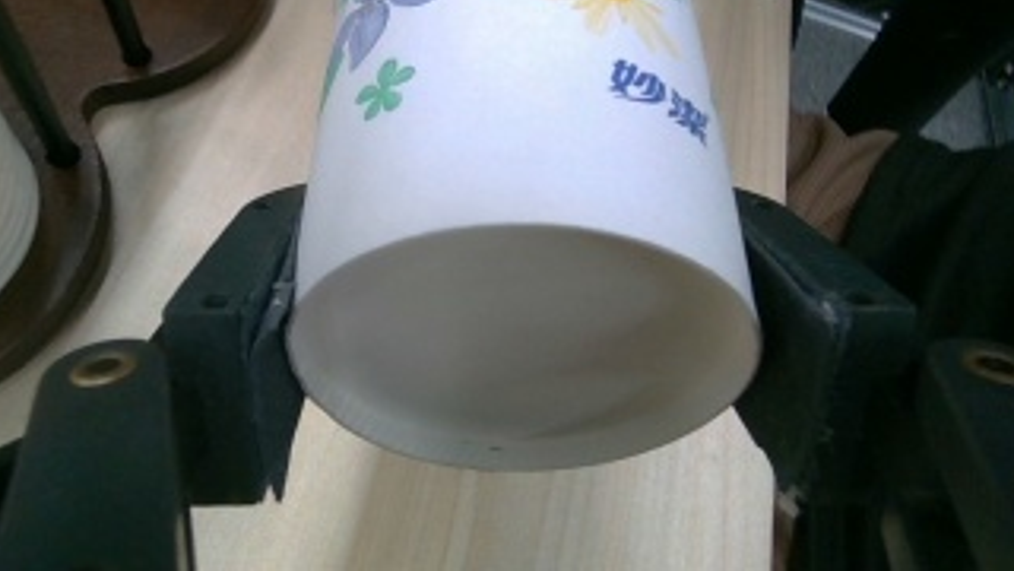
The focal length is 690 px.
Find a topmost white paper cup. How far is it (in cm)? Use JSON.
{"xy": [527, 321], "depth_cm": 6.8}
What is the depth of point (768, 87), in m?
0.262
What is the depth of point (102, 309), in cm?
18.0
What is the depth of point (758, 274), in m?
0.073
